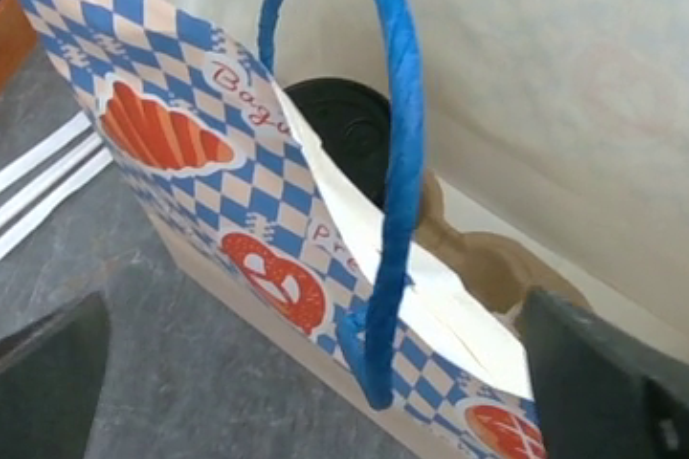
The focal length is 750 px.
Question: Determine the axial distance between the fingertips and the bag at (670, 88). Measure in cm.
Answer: Projected onto the approach axis, the distance from the fingertips to the bag at (670, 88) comes to 15.2cm.

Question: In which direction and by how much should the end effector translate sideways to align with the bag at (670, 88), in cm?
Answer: The off-center distance of the bag at (670, 88) from the gripper centerline is 14.3cm to the right.

